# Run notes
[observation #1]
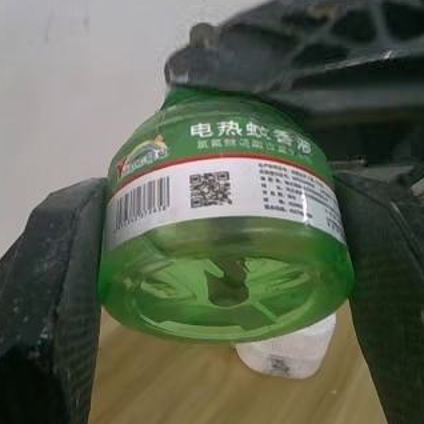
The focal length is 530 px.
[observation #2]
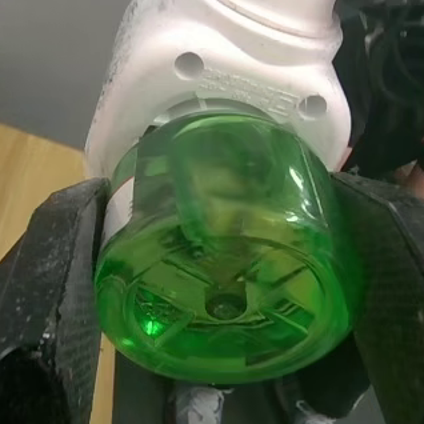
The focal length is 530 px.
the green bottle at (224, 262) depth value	7.6 cm.
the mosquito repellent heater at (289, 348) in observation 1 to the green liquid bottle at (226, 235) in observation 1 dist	28.0 cm.
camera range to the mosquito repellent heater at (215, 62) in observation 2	9.8 cm.
